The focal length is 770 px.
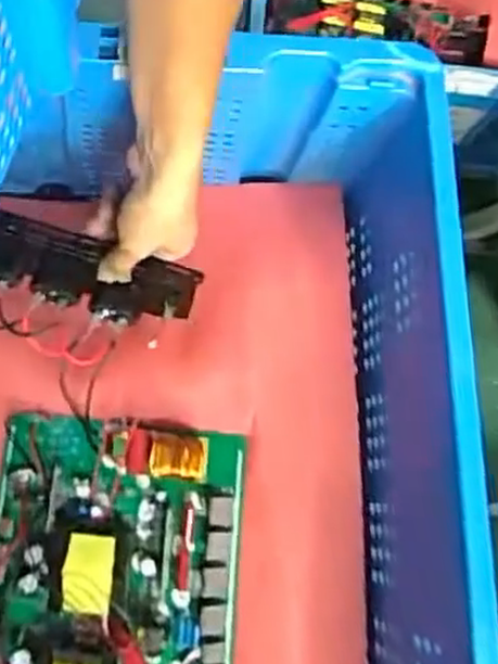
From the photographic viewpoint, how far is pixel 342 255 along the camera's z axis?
0.661 metres

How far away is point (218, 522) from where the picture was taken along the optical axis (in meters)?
0.613

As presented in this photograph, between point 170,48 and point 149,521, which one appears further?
point 149,521

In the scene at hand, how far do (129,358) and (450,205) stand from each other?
27.7 centimetres

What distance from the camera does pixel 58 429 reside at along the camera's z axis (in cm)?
63.4

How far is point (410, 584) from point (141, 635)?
18.5 cm

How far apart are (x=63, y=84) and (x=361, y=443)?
0.350 meters

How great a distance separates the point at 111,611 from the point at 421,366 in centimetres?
27.3

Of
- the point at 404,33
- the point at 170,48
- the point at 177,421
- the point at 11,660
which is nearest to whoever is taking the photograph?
the point at 170,48

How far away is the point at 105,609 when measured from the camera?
22.79 inches

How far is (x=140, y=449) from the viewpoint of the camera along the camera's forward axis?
0.616 metres

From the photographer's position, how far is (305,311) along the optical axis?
648 millimetres

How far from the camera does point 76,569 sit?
583 millimetres

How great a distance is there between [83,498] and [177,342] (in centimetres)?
13.8

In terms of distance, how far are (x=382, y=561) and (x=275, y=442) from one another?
0.107 meters

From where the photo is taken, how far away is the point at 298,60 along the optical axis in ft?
1.768

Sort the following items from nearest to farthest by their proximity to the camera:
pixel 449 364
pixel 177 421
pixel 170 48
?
pixel 170 48
pixel 449 364
pixel 177 421

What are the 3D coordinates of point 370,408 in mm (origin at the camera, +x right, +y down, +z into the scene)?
(89, 52, 628)

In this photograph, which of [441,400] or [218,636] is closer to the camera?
[441,400]

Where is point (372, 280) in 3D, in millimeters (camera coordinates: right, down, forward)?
(98, -45, 644)

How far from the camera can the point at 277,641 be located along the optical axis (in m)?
0.612

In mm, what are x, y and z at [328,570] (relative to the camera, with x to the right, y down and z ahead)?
(53, 163, 617)

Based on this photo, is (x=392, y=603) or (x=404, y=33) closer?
(x=392, y=603)
